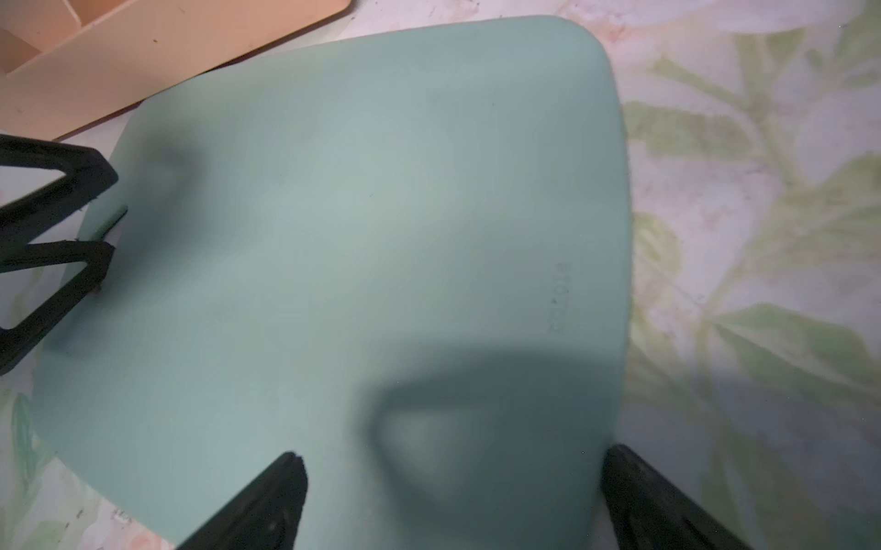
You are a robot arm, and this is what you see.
<question>How far above or below the gripper's pointing line is the green cutting board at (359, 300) in the wrist camera image, in cm?</question>
<answer>2.2 up</answer>
<question>Along the gripper's pointing direction, would the green cutting board lie beyond a 3 cm advance?</question>
<answer>Yep</answer>
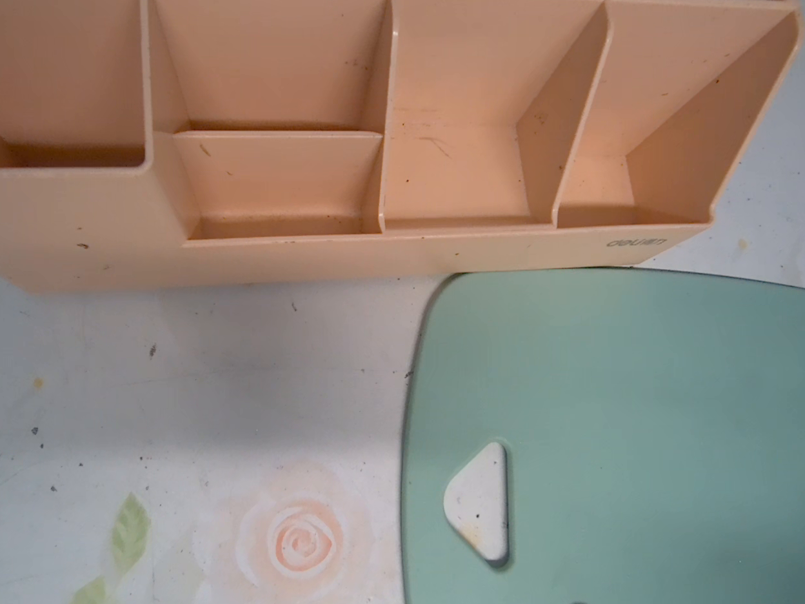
<question>Along the gripper's pointing direction, would the printed floral table cover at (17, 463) lie beyond a 4.4 cm advance?</question>
<answer>Yep</answer>
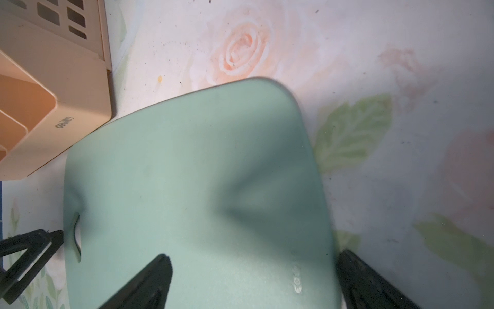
<question>Along the gripper's pointing direction, would the green cutting board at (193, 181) lie beyond a 4 cm advance?</question>
<answer>Yep</answer>
